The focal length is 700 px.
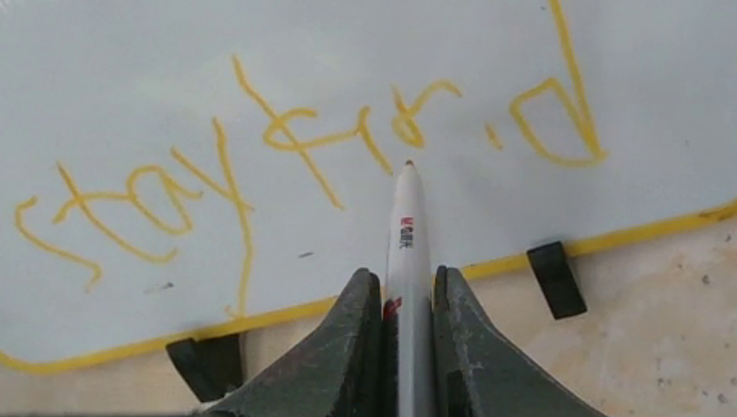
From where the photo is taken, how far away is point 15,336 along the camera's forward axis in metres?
0.340

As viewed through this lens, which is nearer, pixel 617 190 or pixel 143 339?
pixel 617 190

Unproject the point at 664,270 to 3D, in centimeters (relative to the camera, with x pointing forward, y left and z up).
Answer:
(26.2, -11.4, -2.4)

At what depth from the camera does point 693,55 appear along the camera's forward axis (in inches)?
8.03

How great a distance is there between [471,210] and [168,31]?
0.120 metres

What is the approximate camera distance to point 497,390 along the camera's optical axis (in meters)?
0.084

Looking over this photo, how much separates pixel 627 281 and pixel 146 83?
0.192 meters

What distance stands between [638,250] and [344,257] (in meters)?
0.115

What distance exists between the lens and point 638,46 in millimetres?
206

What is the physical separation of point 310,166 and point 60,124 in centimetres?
9.3

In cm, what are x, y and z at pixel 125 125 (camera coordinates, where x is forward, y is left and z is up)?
(26.0, 8.7, 3.0)

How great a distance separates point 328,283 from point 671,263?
13.4 cm

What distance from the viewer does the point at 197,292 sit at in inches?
11.82

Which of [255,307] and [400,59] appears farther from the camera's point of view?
[255,307]

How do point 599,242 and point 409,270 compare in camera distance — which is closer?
point 409,270

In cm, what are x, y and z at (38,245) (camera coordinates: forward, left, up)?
(30.3, 13.6, -1.5)

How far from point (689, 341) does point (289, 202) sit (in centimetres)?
15.7

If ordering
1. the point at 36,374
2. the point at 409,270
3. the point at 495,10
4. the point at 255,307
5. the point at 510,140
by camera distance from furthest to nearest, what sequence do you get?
the point at 36,374 → the point at 255,307 → the point at 510,140 → the point at 495,10 → the point at 409,270

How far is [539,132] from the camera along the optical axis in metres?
0.229

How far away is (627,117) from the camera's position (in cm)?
22.0

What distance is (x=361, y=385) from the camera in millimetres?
90

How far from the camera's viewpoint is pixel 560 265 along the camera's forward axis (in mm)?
249

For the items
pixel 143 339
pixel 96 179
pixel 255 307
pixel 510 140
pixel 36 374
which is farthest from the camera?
pixel 36 374
